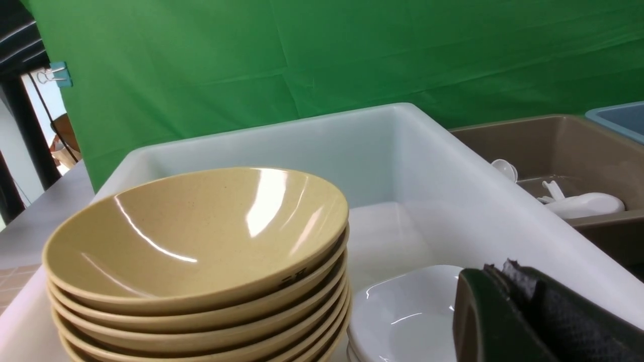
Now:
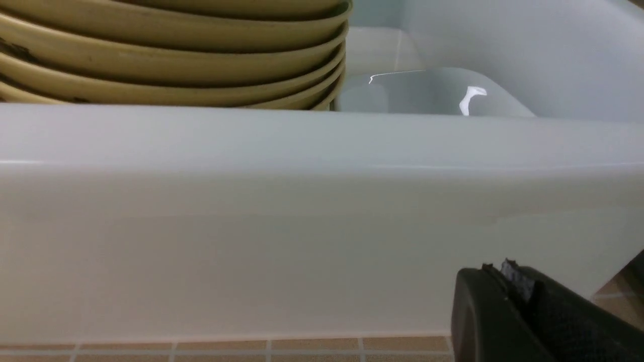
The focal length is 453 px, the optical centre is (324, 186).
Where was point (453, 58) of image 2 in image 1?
[442, 233]
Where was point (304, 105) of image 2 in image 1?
[325, 351]
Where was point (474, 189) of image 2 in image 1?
out of view
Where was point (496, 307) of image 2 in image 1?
on the gripper
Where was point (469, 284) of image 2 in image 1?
on the gripper
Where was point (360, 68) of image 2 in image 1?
[370, 250]
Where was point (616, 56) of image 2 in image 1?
[549, 260]
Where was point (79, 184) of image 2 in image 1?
out of view
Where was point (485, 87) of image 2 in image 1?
hidden
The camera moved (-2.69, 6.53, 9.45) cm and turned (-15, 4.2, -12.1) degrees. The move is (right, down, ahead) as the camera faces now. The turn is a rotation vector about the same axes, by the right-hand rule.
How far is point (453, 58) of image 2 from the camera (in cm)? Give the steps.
In image 1: (442, 233)
Lens distortion: small
With the camera's turn undone = (442, 233) rotated by (15, -4.2, 12.1) degrees = (407, 135)
Shift in y = 135 - 58 = 77 px
Pixels from centre = 135 - 186 = -51 px
Depth = (focal length · move down - pixels from centre · move ahead) / shift = (453 · 6.53 - (-51) · 9.45) / 77 = (2958.09 - (-481.95)) / 77 = 3440.04 / 77 = 44.7 cm
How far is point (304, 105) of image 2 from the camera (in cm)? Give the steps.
In image 1: (325, 351)
Lens distortion: small
With the camera's turn undone = (325, 351) rotated by (15, -4.2, 12.1) degrees = (272, 220)
Shift in y = 220 - 105 = 115 px
Pixels from centre = 220 - 186 = 34 px
Depth = (focal length · move down - pixels from centre · move ahead) / shift = (453 · 6.53 - 34 · 9.45) / 115 = (2958.09 - 321.3) / 115 = 2636.79 / 115 = 22.9 cm
